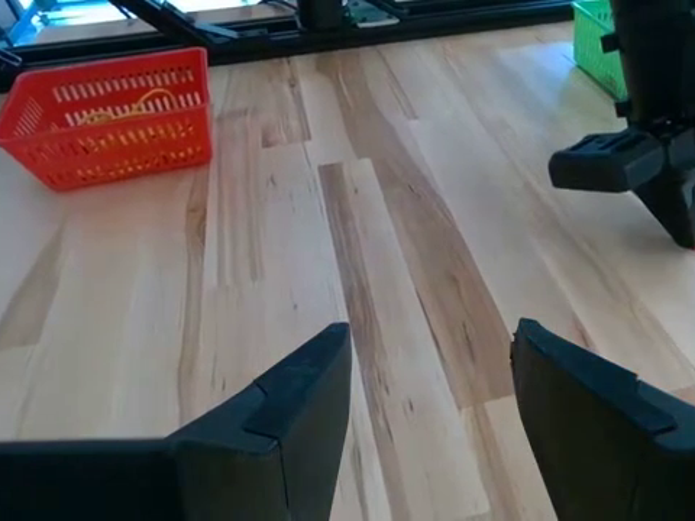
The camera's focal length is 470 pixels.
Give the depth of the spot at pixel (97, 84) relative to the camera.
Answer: around 0.430 meters
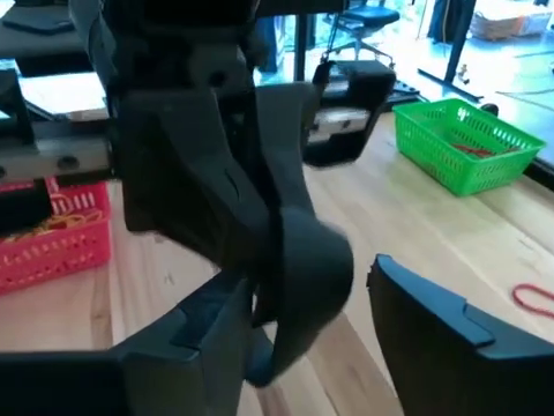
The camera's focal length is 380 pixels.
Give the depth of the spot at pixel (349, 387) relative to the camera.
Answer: around 0.255 meters
